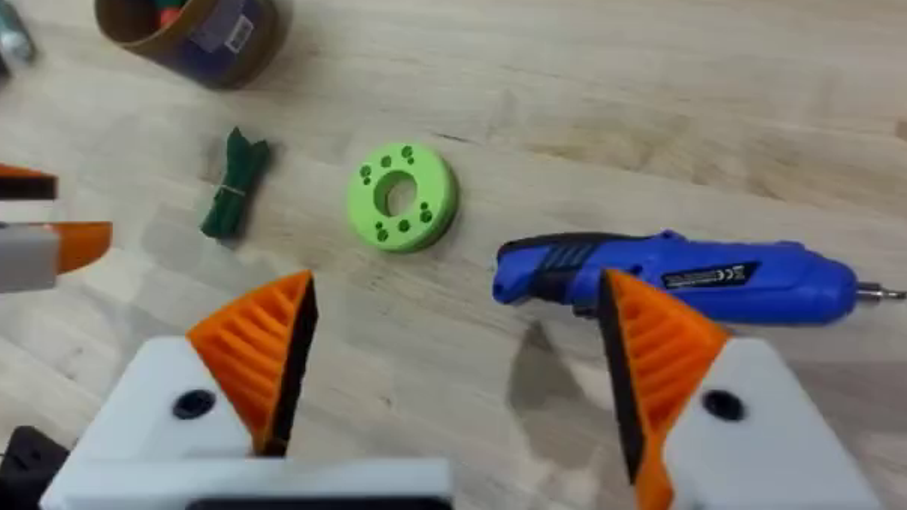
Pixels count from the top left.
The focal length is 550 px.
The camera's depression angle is 66°.
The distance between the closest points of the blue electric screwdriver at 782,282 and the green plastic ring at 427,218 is 5.7 cm.
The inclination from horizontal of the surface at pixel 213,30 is 88°.
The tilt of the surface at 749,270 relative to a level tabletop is 11°.
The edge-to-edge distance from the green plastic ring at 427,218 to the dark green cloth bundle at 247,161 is 10.8 cm.
